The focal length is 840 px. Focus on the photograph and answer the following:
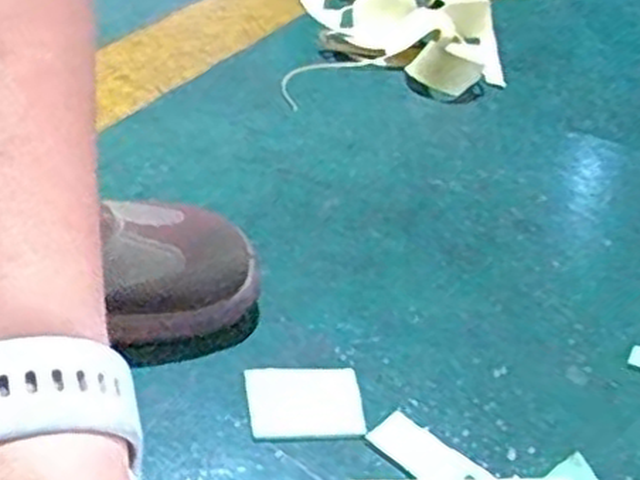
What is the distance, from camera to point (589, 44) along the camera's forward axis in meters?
0.819

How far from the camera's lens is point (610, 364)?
0.452 metres

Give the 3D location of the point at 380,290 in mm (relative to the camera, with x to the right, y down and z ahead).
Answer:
(34, 29, 488)

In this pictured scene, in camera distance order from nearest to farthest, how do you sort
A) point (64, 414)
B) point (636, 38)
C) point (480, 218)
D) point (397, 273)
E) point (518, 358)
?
point (64, 414) < point (518, 358) < point (397, 273) < point (480, 218) < point (636, 38)

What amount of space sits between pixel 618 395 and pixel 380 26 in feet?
1.539

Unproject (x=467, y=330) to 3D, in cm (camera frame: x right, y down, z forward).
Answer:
(8.0, 4.9, 46.8)

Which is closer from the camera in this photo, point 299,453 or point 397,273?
point 299,453

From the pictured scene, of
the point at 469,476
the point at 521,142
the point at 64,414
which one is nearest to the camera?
the point at 64,414

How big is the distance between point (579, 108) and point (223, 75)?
297 millimetres

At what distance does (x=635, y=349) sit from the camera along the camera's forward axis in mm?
458

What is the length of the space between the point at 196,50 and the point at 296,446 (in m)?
0.495

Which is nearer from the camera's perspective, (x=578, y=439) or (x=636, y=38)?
(x=578, y=439)

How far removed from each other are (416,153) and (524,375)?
8.99 inches

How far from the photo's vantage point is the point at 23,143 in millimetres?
185

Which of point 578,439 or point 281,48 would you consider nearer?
point 578,439

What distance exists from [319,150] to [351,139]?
30mm

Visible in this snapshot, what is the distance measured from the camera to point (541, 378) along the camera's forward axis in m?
0.439

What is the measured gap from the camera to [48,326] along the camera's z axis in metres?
0.168

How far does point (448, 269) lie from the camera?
0.514m

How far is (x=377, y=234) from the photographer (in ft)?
1.767

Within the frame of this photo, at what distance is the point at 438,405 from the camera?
1.372 feet

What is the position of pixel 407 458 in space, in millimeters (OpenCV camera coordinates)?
(39, 98, 385)

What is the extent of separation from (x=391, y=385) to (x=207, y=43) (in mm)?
471
